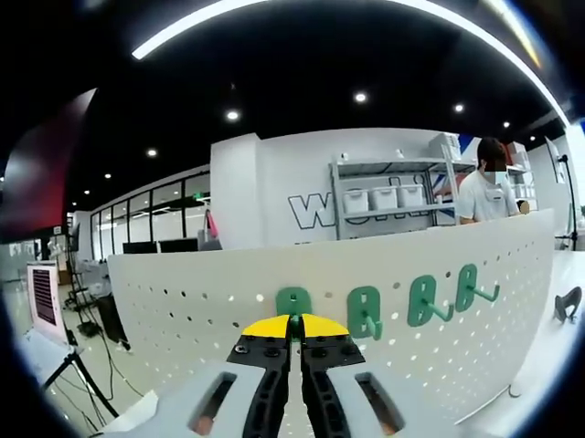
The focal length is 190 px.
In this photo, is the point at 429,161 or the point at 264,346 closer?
the point at 264,346

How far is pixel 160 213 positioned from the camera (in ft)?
11.157

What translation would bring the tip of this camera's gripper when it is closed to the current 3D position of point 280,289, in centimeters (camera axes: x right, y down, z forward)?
(-2.3, -0.8, 0.8)

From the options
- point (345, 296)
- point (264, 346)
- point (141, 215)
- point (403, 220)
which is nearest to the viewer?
point (264, 346)

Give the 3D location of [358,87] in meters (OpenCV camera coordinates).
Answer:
(0.862, -1.894, 2.034)

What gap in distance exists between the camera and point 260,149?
259.5cm

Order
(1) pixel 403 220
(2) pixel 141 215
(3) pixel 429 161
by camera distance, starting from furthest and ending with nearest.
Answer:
(2) pixel 141 215
(1) pixel 403 220
(3) pixel 429 161

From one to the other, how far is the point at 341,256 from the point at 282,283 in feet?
0.151

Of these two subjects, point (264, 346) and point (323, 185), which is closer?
point (264, 346)

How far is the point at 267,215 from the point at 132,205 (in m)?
3.860

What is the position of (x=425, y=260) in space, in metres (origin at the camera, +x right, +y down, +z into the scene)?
(0.099, 0.027, 0.121)

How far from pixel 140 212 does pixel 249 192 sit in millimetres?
3289

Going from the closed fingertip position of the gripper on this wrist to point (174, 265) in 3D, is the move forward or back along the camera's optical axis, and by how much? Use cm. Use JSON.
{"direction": "forward", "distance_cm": 2.2}

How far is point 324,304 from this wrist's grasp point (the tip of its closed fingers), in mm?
11

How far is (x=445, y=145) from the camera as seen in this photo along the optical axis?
1.846 m

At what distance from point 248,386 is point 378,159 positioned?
2.213 m

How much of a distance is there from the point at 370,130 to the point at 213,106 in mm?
2324

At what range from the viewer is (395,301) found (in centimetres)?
12.4

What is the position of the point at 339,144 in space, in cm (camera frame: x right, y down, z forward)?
(62.4, -115.2, 252.5)

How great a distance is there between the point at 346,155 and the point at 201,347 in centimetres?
211.6

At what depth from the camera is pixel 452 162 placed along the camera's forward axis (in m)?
1.787

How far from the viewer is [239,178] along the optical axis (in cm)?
242.6

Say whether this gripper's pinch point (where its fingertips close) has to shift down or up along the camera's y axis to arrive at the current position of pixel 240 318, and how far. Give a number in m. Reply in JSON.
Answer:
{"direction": "down", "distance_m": 0.020}

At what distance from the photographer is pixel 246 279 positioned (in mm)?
140

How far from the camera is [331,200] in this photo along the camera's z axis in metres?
2.494

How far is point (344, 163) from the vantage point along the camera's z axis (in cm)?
191.5

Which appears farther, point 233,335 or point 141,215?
point 141,215
